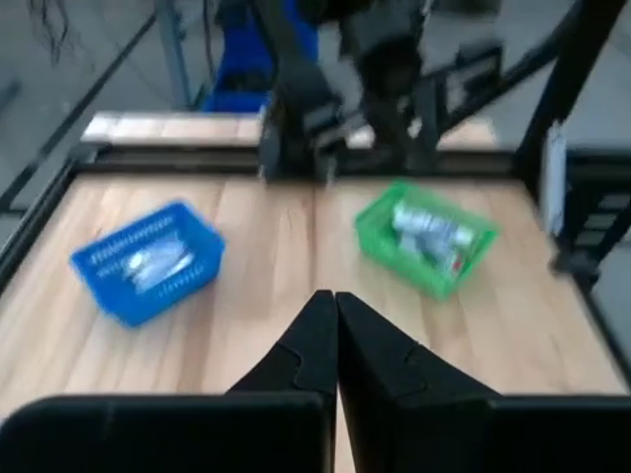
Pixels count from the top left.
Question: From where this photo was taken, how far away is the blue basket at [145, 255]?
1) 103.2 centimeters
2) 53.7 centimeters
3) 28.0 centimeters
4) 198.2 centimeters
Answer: 2) 53.7 centimeters

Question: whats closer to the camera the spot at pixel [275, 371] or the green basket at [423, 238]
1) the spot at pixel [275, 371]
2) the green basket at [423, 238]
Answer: 1) the spot at pixel [275, 371]

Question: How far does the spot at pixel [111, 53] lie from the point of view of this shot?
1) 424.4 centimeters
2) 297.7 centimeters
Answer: 2) 297.7 centimeters

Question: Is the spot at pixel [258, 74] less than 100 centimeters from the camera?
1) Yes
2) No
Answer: 2) No

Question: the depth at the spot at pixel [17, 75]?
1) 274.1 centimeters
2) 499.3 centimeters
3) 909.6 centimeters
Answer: 1) 274.1 centimeters

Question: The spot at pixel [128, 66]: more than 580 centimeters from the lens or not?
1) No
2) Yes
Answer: 1) No

